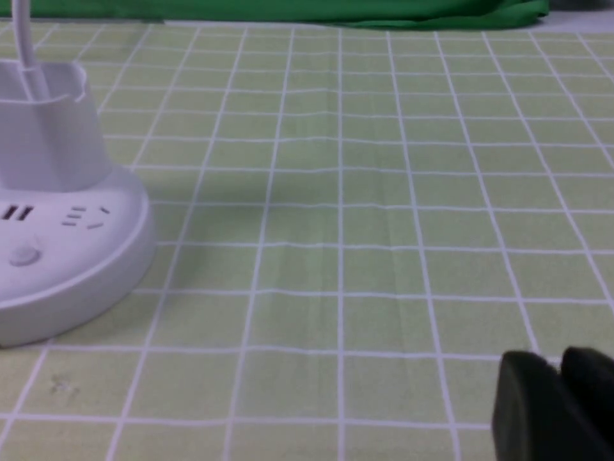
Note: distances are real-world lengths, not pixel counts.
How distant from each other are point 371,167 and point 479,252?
0.345ft

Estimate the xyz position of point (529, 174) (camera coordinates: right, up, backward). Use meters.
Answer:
(0.151, 0.038, -0.388)

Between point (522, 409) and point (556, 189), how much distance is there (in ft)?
1.05

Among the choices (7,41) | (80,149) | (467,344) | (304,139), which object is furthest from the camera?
(7,41)

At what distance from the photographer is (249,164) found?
40.4cm

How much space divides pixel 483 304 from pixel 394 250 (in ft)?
0.20

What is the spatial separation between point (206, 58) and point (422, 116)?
214 millimetres

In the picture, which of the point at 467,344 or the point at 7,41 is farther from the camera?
the point at 7,41

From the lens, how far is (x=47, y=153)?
1.026ft

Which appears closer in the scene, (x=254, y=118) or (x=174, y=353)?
(x=174, y=353)

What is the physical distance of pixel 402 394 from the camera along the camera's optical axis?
0.843 ft

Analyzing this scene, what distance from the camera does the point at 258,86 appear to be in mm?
495

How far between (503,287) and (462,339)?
0.04m

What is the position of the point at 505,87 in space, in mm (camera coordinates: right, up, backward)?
(168, 121, -487)

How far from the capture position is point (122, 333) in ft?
0.95

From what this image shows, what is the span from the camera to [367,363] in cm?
27.1

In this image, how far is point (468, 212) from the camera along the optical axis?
0.36 meters

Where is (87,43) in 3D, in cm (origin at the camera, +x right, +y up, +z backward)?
(-20.9, 17.8, -57.2)

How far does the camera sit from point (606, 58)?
0.53 m

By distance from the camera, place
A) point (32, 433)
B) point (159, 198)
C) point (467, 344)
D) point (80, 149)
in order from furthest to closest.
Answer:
1. point (159, 198)
2. point (80, 149)
3. point (467, 344)
4. point (32, 433)

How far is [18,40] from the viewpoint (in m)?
0.30

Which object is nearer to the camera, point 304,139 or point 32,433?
point 32,433

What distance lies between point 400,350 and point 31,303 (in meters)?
0.17
